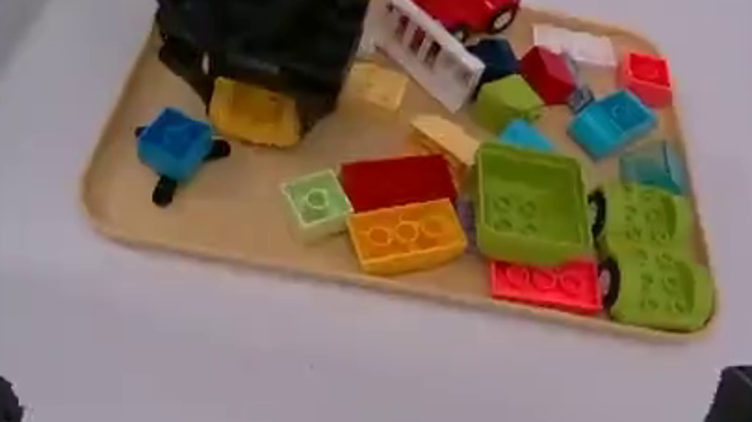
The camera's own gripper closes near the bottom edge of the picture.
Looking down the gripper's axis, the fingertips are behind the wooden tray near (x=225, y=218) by 29.1 cm.
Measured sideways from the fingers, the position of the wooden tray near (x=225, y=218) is 8.1 cm left.
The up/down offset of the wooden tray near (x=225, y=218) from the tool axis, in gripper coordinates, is 15.0 cm down.
